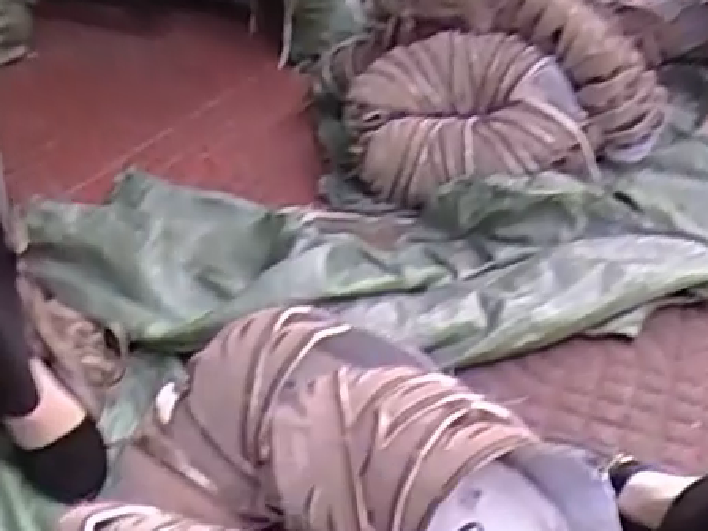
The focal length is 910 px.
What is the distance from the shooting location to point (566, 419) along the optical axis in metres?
1.095

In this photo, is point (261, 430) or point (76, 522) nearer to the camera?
point (76, 522)

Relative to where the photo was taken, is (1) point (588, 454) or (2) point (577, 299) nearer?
(1) point (588, 454)

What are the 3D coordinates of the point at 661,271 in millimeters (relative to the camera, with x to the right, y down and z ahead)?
(423, 7, 1263)

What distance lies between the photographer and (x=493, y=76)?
1.479 metres

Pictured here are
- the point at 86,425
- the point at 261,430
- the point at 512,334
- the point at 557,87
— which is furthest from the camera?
the point at 557,87

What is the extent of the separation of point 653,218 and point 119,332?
0.825 m

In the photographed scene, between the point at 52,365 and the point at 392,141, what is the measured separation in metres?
0.701

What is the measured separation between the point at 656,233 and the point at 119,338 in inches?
31.30

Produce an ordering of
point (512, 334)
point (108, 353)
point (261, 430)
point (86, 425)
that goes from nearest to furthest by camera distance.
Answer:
point (261, 430), point (86, 425), point (108, 353), point (512, 334)

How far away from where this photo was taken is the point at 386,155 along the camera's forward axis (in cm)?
145.2

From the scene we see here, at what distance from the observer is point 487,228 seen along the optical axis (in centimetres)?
137.9

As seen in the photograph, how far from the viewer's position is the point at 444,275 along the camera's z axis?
51.13 inches

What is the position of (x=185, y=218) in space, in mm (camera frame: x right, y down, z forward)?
(-243, -67, 1301)

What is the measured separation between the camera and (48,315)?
0.989 metres

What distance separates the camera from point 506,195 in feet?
4.437

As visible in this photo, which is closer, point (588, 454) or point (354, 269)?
point (588, 454)

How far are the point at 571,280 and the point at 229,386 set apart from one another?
0.588 metres

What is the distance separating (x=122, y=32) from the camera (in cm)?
192.1

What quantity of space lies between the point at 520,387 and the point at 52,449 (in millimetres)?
559

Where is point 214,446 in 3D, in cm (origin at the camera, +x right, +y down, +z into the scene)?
(-12.6, 16.3, 82.0)

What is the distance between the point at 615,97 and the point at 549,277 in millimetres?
447

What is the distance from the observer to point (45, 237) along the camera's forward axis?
3.826ft
